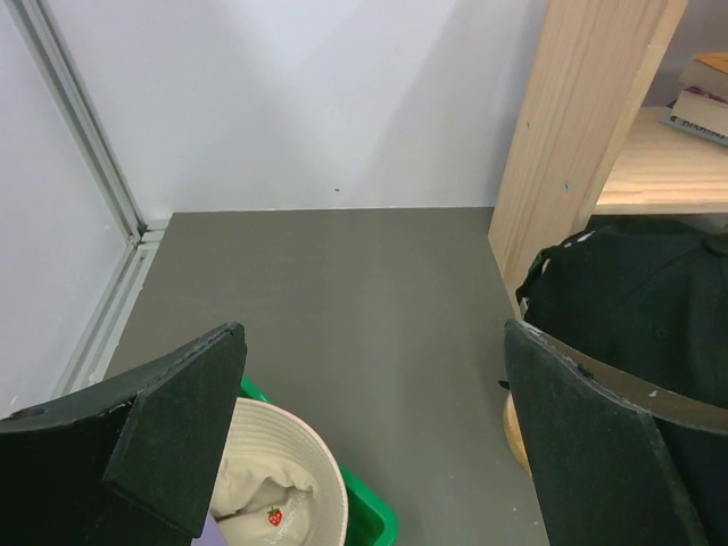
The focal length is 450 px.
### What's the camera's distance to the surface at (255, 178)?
70.4 cm from the camera.

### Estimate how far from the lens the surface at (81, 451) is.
Depth: 6.7 cm.

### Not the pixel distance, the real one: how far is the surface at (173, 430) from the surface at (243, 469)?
Roughly 33.9 cm in a straight line.

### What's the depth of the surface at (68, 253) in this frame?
Roughly 59.2 cm from the viewpoint.

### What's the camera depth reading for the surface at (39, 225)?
The camera is 53.7 cm from the surface at (39, 225).

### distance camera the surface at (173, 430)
It's about 9.7 cm away.

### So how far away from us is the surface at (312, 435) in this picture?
Its depth is about 38.3 cm.

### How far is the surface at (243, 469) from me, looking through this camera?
Somewhere near 39.6 cm.

